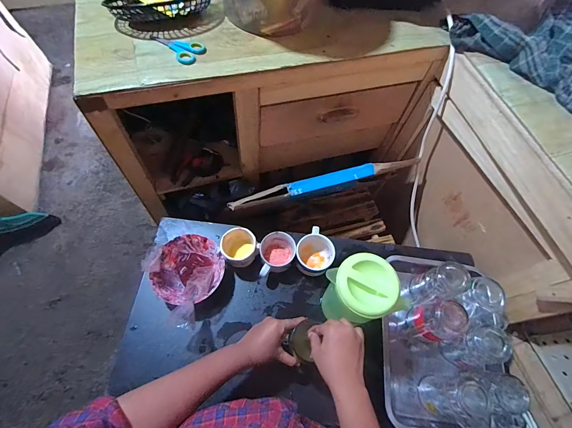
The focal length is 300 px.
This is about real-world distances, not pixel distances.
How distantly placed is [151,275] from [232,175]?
14.36 inches

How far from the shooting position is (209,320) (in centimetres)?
66.5

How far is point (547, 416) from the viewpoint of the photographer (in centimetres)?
67.2

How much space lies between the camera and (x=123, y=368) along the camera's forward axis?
625 millimetres

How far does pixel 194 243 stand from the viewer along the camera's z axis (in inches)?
27.75

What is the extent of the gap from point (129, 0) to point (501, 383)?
1.047 m

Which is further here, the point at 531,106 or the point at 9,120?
the point at 9,120

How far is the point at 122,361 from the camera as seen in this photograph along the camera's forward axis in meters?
0.634

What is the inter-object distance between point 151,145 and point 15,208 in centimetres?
108.6

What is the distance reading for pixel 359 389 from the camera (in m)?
0.436

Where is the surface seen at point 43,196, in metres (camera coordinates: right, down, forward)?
(-1.308, -0.093, 1.647)

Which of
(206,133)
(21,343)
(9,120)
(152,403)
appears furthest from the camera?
(9,120)

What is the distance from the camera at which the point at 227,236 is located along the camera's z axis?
694 mm

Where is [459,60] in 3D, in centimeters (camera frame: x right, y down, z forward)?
(38.6, -34.2, 67.9)

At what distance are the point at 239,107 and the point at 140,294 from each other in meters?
0.474

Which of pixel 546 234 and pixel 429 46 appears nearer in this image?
pixel 546 234

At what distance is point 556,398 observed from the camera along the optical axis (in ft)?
2.189

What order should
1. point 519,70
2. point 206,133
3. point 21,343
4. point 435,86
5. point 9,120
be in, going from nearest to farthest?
point 519,70, point 435,86, point 206,133, point 21,343, point 9,120

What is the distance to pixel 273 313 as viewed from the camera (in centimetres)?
68.3

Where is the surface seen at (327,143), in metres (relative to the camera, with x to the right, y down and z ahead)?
(0.128, -0.220, 0.947)

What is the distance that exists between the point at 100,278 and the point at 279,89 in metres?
1.348

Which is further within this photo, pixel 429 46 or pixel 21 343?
pixel 21 343

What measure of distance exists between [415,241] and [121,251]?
1359 millimetres
